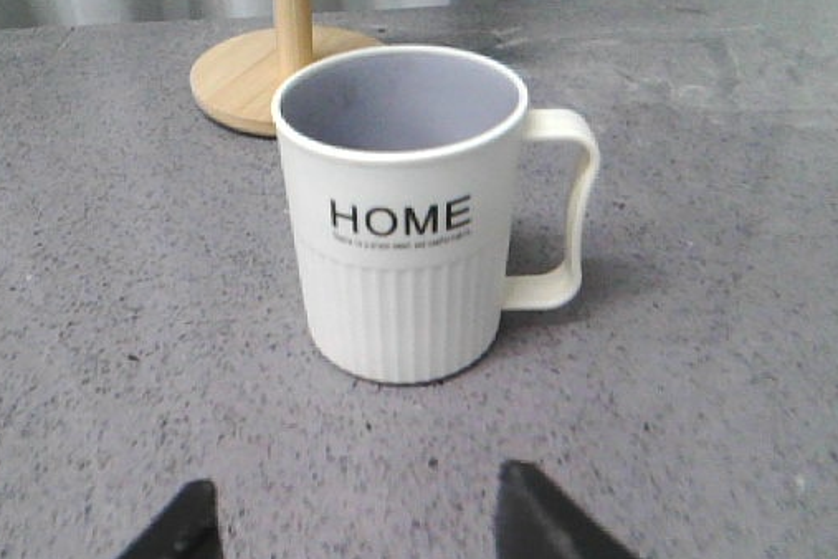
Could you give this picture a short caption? White "HOME" mug beside a wooden stand
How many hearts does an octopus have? An octopus has three hearts.
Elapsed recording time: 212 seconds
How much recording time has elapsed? 212 seconds
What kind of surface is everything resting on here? A speckled grey surface
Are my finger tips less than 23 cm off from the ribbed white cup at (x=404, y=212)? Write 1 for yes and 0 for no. 1
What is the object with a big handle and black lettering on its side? A mug
